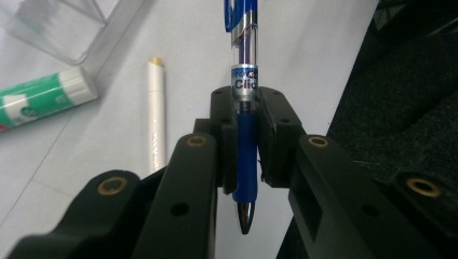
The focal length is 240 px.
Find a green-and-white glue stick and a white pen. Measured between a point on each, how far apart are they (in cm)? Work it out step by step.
Green-and-white glue stick: pixel (46, 97), depth ≈ 15.6 cm
White pen: pixel (157, 113), depth ≈ 18.2 cm
Difference across the image ≈ 6.7 cm
Depth difference = 18.2 − 15.6 = 2.6 cm
Total distance = √(difference across the image² + depth difference²) = √(6.7² + 2.6²) = 7.2 cm
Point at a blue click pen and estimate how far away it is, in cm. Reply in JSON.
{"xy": [245, 108], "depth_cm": 9.8}
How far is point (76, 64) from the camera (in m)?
0.182
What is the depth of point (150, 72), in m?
0.182
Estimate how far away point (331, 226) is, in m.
0.059
